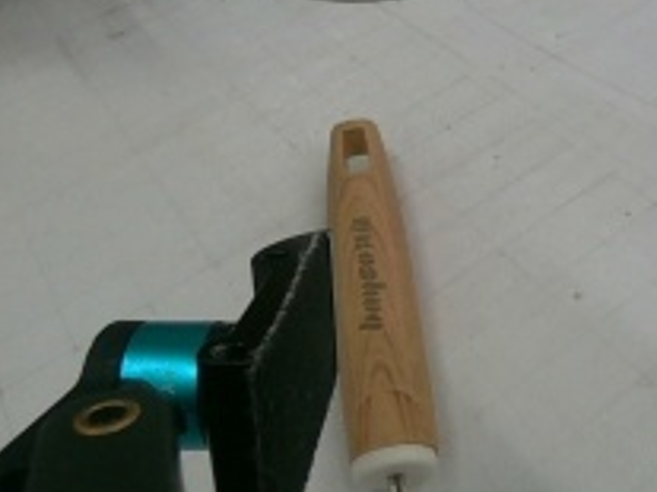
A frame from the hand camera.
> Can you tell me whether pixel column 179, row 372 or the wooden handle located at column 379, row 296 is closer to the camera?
pixel column 179, row 372
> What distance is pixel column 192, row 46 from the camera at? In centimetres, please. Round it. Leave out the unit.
33
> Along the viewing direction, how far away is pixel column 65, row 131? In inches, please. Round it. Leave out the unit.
12
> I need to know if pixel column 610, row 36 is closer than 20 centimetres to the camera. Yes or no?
No
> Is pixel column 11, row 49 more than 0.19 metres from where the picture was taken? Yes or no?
Yes
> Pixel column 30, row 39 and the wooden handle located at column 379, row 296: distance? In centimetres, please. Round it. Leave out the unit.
28
